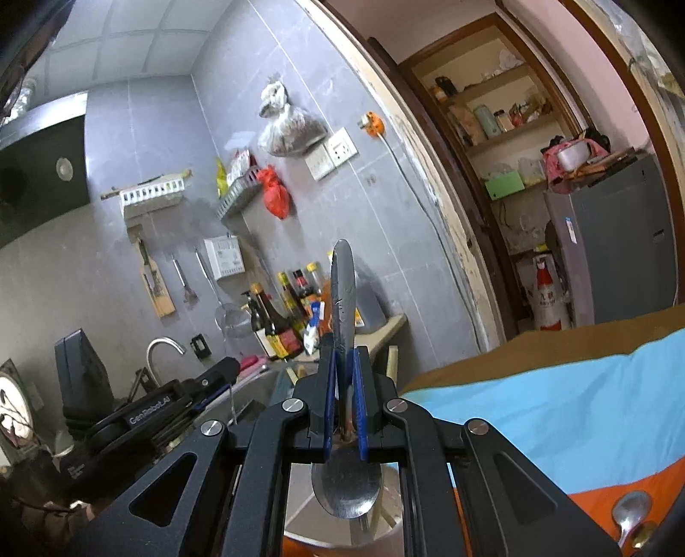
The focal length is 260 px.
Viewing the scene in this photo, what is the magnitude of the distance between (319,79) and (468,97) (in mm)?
1384

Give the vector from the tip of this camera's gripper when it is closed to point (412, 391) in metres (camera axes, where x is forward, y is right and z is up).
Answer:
(0.227, 0.105, -0.118)

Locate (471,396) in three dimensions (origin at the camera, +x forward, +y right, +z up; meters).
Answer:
(0.267, 0.157, -0.131)

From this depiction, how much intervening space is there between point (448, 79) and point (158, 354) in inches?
88.68

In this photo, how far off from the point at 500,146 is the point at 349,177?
1.42 m

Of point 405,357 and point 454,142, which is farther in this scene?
point 454,142

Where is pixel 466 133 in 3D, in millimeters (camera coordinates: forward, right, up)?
(1413, 859, 1034)

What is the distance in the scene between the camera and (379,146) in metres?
0.60

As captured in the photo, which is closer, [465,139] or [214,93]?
[214,93]

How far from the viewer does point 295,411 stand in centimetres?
7.3

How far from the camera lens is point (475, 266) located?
0.58m

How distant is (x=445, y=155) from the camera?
622mm

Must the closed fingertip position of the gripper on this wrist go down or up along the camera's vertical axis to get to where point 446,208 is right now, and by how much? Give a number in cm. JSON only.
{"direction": "up", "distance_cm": 22.3}

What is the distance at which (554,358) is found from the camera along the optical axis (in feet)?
0.75

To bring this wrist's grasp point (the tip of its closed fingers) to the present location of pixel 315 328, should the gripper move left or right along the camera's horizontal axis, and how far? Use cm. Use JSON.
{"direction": "left", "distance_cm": 7.6}

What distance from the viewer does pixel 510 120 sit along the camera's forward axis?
1.21 meters

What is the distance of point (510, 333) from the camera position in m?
0.67

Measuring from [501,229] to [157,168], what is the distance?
2.01 meters

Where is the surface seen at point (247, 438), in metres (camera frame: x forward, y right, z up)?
(0.064, -0.027, -0.044)

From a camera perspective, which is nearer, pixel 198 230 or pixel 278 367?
pixel 278 367

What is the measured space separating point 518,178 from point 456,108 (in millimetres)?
653

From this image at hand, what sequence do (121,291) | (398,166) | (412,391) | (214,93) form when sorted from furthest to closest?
(214,93) > (121,291) > (398,166) > (412,391)

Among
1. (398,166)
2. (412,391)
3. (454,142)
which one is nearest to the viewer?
(412,391)

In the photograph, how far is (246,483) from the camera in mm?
43

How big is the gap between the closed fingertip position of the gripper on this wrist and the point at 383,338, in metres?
0.55

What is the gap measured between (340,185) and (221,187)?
0.50 m

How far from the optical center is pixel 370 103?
56.3cm
